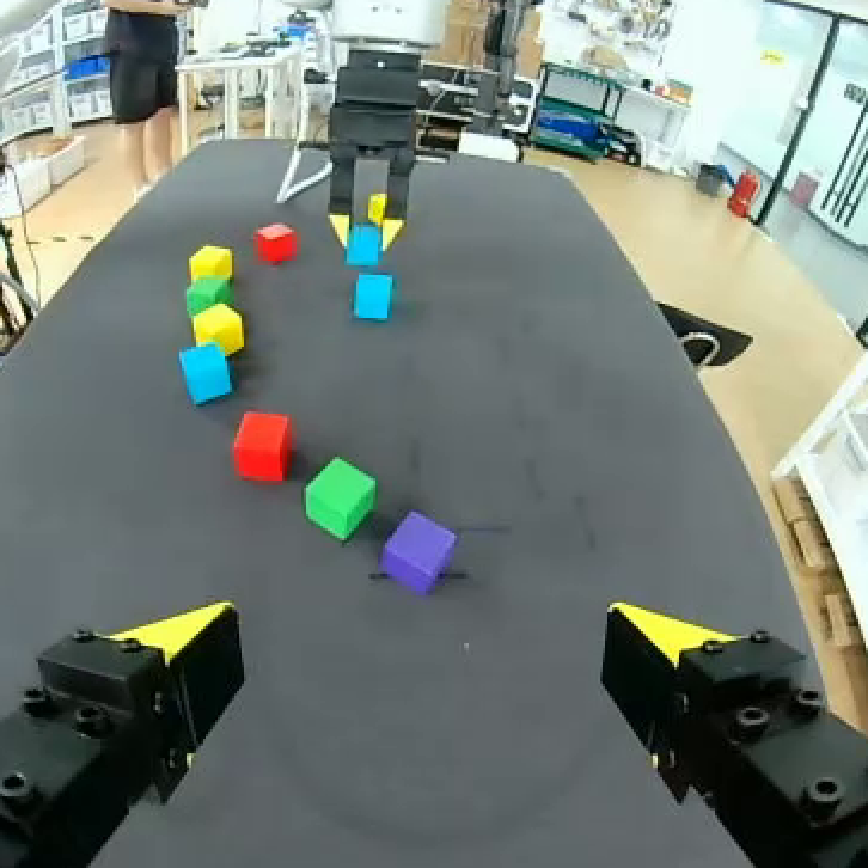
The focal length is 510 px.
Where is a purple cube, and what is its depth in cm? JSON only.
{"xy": [417, 553], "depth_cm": 26.3}
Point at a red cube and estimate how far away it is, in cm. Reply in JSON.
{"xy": [264, 441], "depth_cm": 29.5}
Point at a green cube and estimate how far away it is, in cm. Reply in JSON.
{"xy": [338, 498], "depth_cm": 27.8}
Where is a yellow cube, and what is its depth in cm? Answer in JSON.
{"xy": [216, 326], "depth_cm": 36.2}
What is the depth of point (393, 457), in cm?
34.0
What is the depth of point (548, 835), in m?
0.192
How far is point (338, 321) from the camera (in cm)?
43.0
